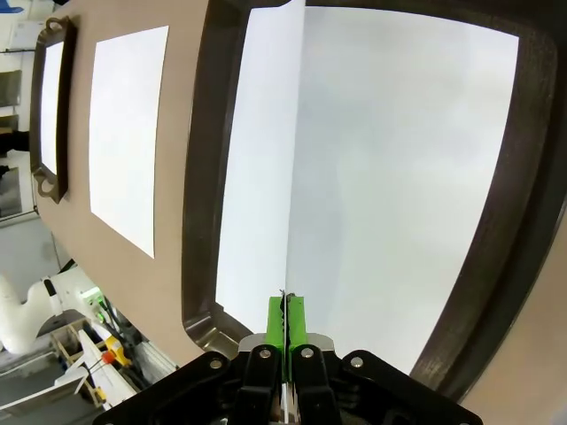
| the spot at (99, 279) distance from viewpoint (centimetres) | 56.2 |
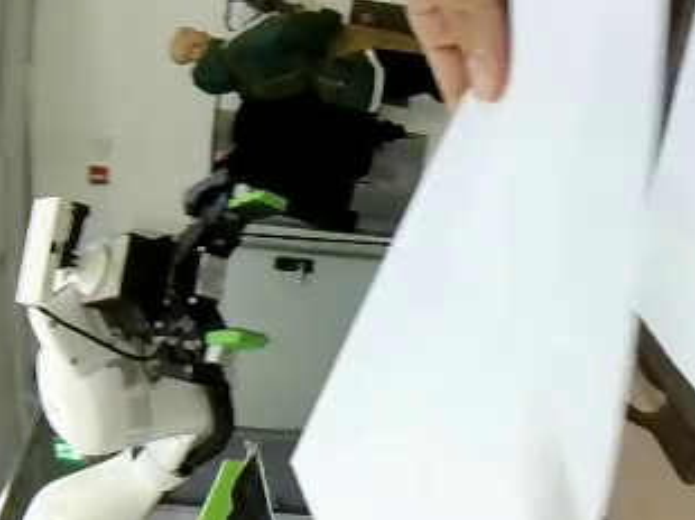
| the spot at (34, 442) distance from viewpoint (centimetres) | 472.9 |
